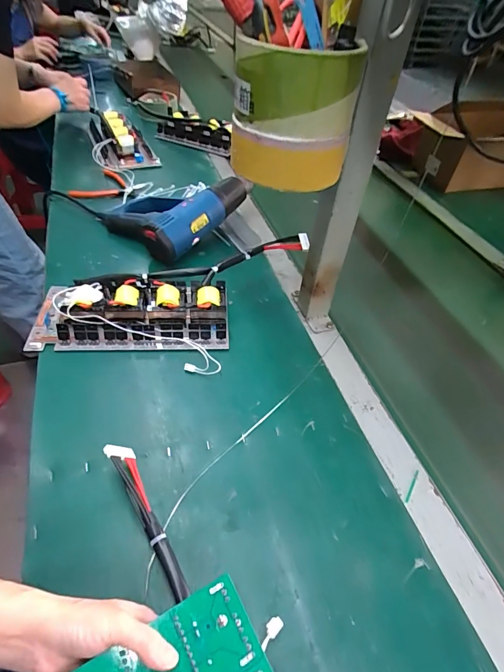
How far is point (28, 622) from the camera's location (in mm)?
274

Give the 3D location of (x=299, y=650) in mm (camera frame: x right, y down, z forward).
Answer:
(43, 279, 340)

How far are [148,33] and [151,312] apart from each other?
1.17 m

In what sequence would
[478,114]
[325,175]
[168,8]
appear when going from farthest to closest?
1. [168,8]
2. [478,114]
3. [325,175]

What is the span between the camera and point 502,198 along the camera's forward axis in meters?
1.02

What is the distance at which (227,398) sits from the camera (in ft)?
1.68

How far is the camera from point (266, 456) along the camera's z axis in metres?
0.46

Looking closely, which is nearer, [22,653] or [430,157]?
[22,653]

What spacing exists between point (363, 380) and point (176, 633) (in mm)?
367

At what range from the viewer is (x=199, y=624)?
0.29 metres

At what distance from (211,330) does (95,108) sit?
2.559ft

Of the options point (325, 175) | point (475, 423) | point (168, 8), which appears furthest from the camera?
point (168, 8)

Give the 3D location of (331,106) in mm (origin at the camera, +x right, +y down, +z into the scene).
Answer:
(74, -213, 355)

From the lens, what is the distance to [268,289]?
661mm

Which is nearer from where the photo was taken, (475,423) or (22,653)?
(22,653)

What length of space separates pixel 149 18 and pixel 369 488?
4.607 ft

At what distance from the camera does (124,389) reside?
510mm

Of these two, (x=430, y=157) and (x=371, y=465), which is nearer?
(x=371, y=465)

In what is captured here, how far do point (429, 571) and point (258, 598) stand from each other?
0.573ft

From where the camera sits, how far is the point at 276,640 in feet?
1.12

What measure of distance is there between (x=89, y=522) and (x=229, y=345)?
0.28 meters

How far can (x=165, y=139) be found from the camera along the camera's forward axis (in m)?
1.03

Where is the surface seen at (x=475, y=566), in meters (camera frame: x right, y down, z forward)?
(0.228, 0.235, 0.391)
